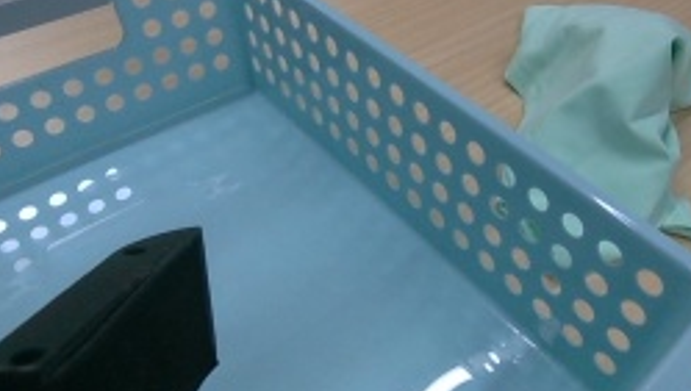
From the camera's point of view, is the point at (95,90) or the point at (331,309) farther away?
The point at (95,90)
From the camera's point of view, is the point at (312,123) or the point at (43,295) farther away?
The point at (312,123)
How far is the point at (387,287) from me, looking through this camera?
259 mm
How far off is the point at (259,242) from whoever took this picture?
282 mm
